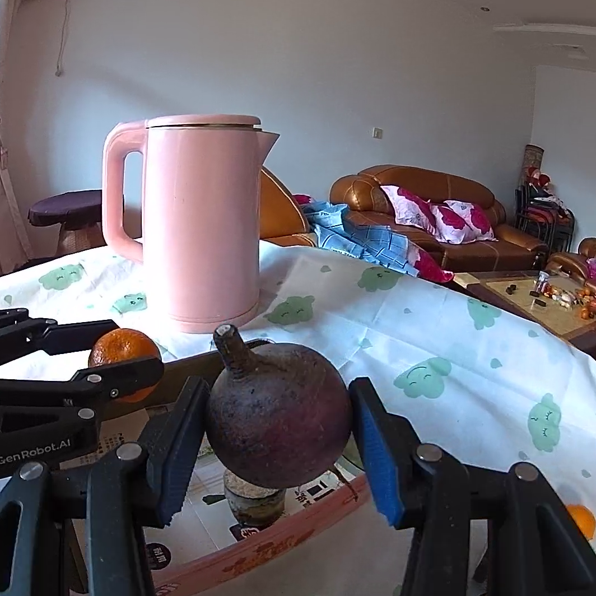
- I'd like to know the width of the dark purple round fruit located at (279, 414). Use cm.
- 4 centimeters
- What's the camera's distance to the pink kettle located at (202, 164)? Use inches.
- 12 inches
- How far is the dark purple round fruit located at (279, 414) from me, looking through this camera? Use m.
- 0.09 meters
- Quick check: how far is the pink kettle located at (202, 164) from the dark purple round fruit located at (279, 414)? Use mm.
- 268 millimeters
